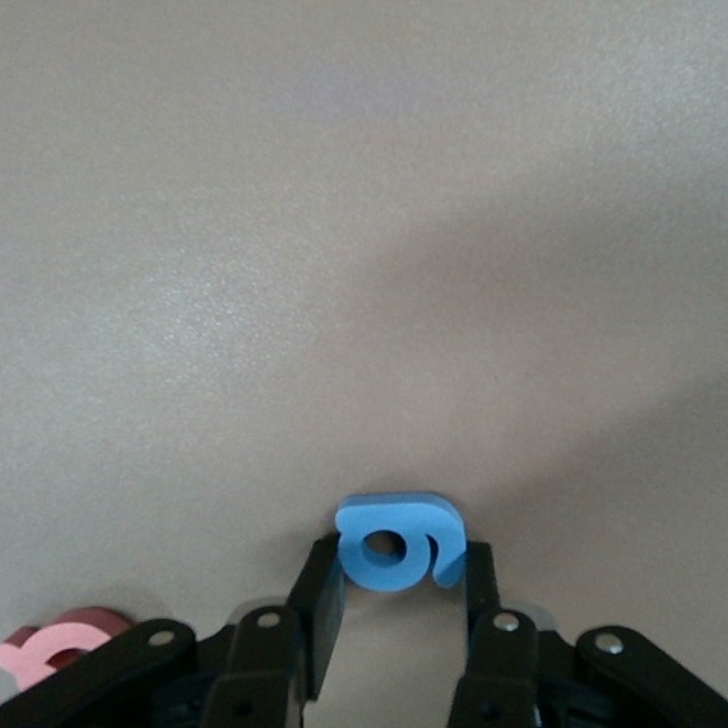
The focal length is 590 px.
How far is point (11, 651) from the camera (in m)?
0.157
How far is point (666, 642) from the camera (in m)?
0.161
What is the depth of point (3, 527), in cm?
15.9
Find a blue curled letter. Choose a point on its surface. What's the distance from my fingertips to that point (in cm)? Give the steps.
Where the fingertips would meet: pixel (401, 592), depth ~ 16.4 cm
Blue curled letter: pixel (422, 519), depth ~ 14.5 cm
Forward = object depth - fingertip depth = 14.5 - 16.4 = -1.9 cm
Right of the fingertips ~ 0.6 cm
Down from the fingertips ~ -2.5 cm
Total distance = sqrt(forward**2 + right**2 + down**2) = sqrt((-1.9)**2 + 0.6**2 + (-2.5)**2) = 3.2 cm
